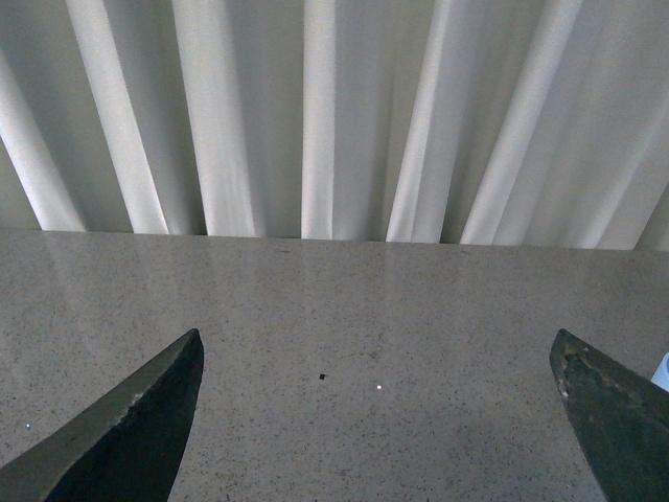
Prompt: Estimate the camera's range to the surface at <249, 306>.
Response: Looks like 52.3 cm.

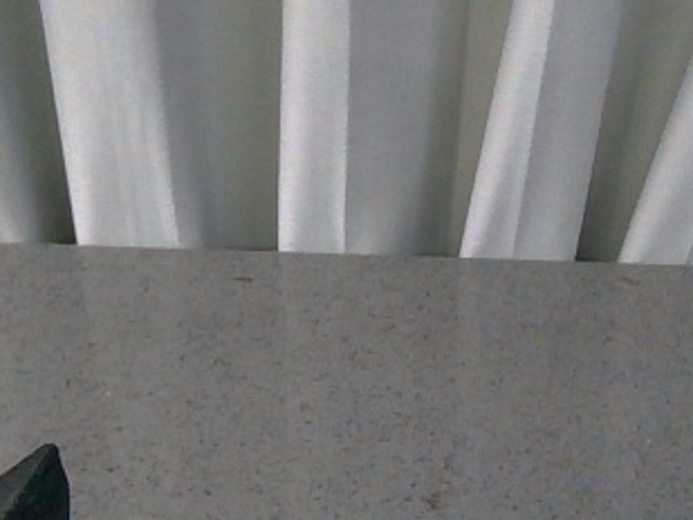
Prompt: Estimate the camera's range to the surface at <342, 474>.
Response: Looks like 46.8 cm.

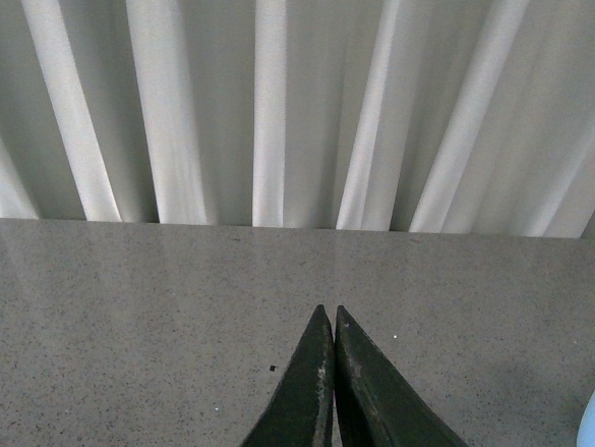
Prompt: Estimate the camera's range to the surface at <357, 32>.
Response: Looks like 53.5 cm.

